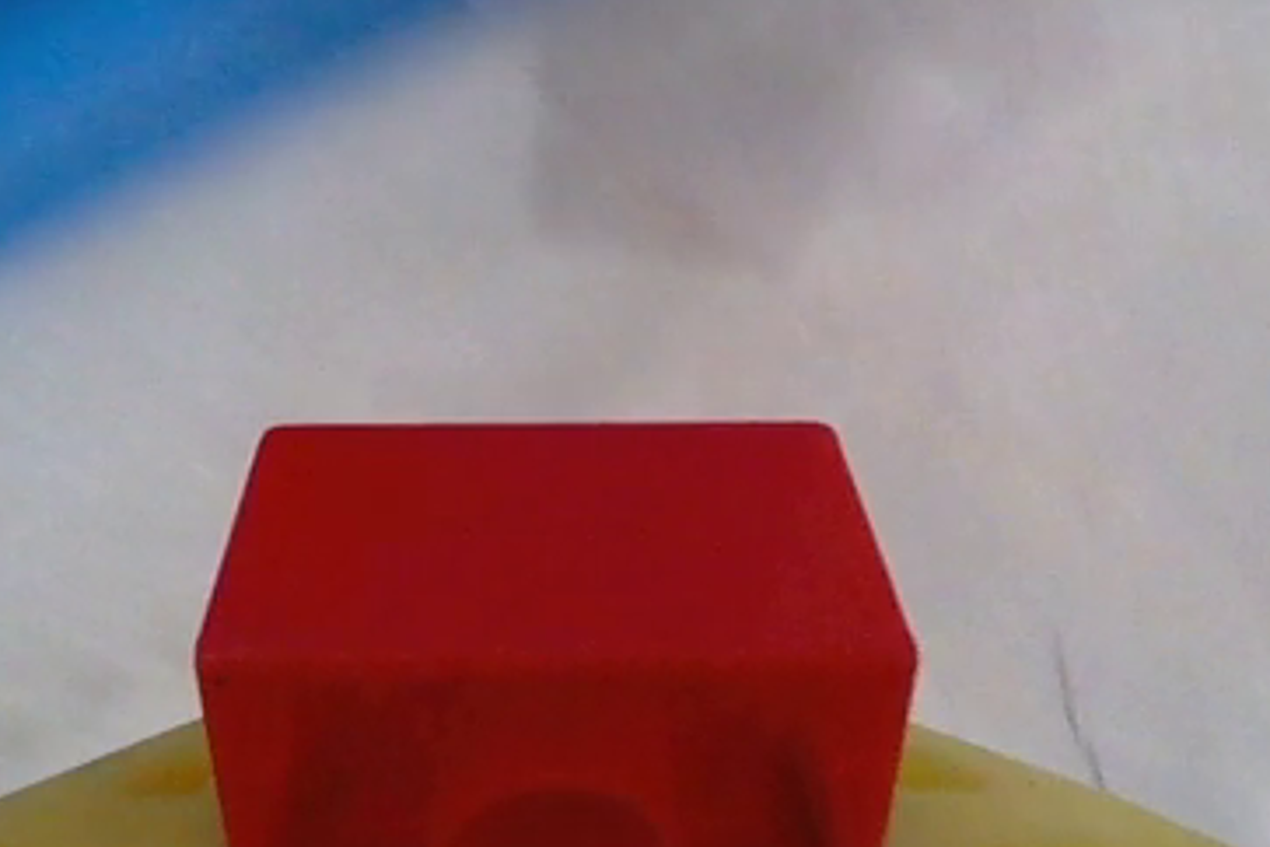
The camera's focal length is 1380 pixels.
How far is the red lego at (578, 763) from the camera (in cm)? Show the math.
Real span ≈ 2.8 cm
Edges: (215, 763), (897, 763)
Apparent span = 897 − 215 = 682 px
Depth = focal length × real span ÷ apparent span = 1380 × 2.8 ÷ 682 = 5.7 cm
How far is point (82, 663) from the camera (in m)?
0.188
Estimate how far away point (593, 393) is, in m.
0.172
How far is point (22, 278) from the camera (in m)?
0.184
